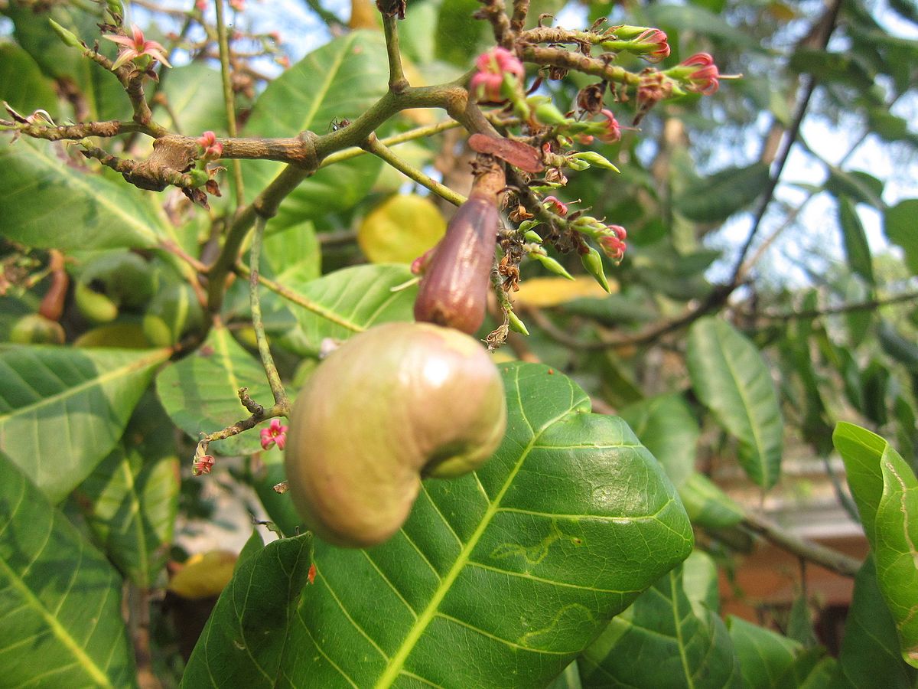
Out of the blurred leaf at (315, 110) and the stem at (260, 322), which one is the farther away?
The blurred leaf.
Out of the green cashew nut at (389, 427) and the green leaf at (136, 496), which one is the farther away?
The green leaf.
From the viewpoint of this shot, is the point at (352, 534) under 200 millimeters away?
Yes.
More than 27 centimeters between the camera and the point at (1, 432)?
No.
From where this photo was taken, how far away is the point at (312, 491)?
14.2 centimeters.
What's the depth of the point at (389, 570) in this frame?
19.1 centimeters.
